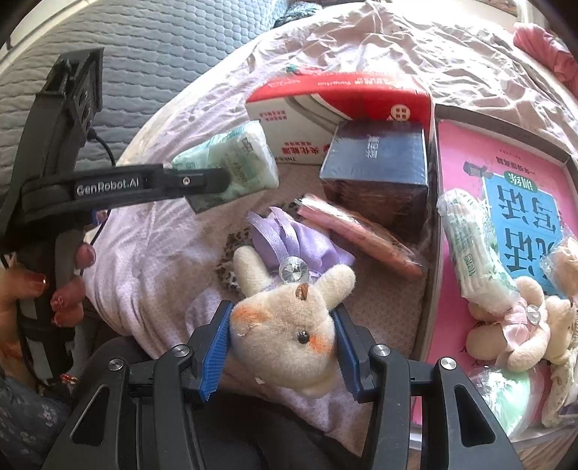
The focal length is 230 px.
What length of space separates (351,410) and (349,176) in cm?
15.9

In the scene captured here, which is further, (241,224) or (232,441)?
(241,224)

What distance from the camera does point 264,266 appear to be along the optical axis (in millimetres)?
115

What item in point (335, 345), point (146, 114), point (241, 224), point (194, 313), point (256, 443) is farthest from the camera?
point (146, 114)

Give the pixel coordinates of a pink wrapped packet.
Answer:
(357, 235)

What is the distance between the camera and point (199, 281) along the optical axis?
20.2 centimetres

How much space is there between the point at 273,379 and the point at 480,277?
0.365ft

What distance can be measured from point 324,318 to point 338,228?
66 millimetres

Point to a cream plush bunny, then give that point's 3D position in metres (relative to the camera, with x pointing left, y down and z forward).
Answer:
(284, 327), at (0.002, 0.037, 0.088)

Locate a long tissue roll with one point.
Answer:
(472, 248)

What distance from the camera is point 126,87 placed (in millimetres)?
423

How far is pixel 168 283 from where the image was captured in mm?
216

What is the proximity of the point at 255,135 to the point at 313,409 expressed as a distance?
203 mm

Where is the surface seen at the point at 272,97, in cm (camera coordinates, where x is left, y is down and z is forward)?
(1.5, -13.2, 19.3)

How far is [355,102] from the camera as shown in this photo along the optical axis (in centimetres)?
16.7

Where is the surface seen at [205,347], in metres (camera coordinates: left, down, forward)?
(0.031, 0.042, 0.075)

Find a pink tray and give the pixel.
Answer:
[472, 147]

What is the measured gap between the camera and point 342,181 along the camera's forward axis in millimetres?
146

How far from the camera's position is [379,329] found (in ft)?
0.469

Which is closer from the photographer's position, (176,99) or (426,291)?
(426,291)

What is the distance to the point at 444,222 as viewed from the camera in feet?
0.411

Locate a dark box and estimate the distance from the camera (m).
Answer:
[376, 169], 0.139 m
